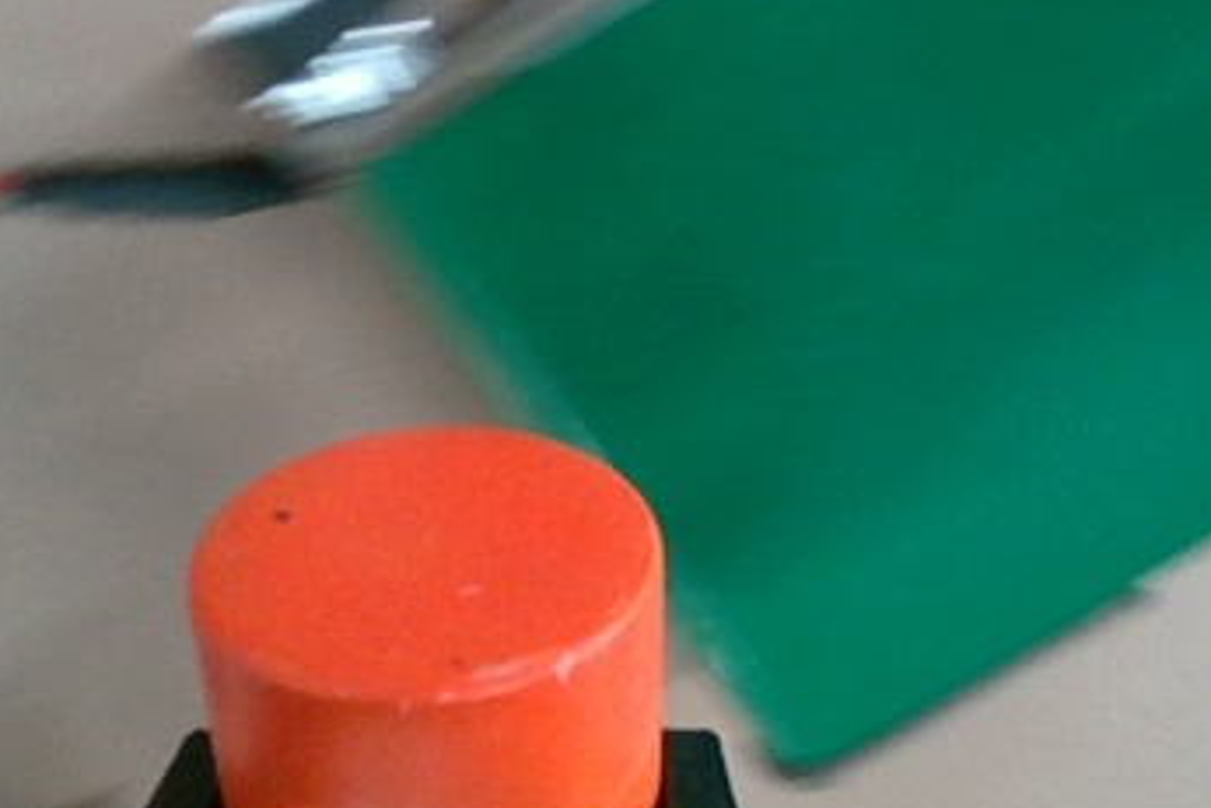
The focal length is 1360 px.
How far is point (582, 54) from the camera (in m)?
0.200
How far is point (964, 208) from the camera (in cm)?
21.7
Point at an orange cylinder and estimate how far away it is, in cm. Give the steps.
Pixel: (425, 603)
Edge pixels: (218, 769), (659, 769)
Apparent size = 659 - 218 = 441 px
Real size: about 4.2 cm
Depth = focal length * real size / apparent size = 1360 * 4.2 / 441 = 13.0 cm
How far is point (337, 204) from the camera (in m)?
0.276
